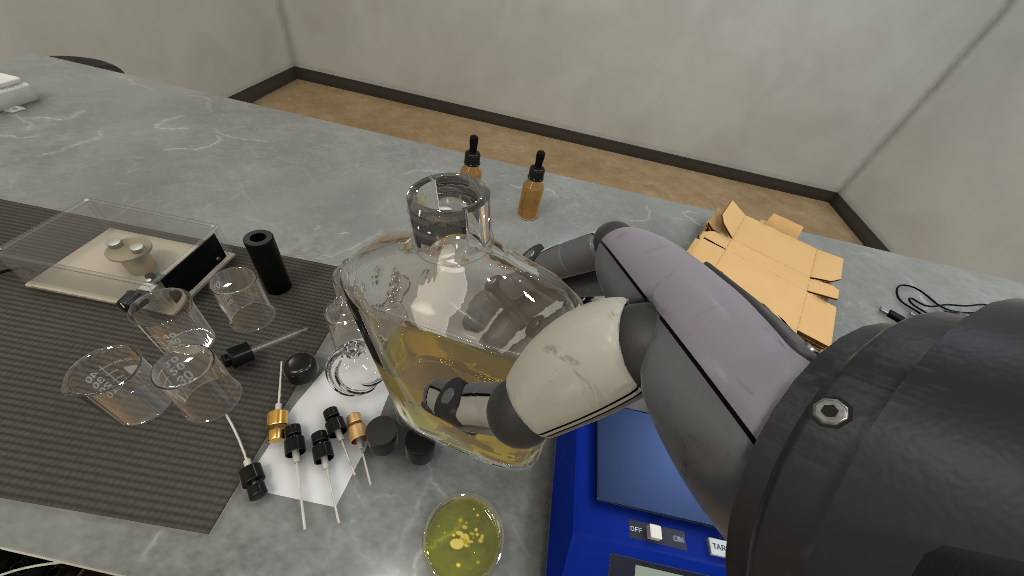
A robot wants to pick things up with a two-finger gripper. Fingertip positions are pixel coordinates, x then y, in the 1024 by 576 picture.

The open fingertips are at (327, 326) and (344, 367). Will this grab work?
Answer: No

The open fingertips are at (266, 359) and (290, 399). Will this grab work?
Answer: No

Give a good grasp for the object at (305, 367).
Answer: [[273, 385], [329, 360]]

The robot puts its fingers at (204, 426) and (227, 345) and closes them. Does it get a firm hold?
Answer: Yes

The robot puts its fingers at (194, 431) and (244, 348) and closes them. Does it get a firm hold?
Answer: Yes

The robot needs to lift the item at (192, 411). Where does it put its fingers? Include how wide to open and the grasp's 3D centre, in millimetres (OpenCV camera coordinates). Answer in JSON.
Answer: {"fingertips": [[154, 413], [243, 381]], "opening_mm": 60, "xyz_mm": [-258, 90, 305]}

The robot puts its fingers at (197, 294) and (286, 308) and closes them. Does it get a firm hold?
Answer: Yes

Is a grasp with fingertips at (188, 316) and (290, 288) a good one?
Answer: No

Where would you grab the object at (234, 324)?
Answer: [[206, 292], [280, 309]]

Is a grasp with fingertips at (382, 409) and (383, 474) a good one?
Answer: Yes

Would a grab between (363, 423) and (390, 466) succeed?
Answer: Yes

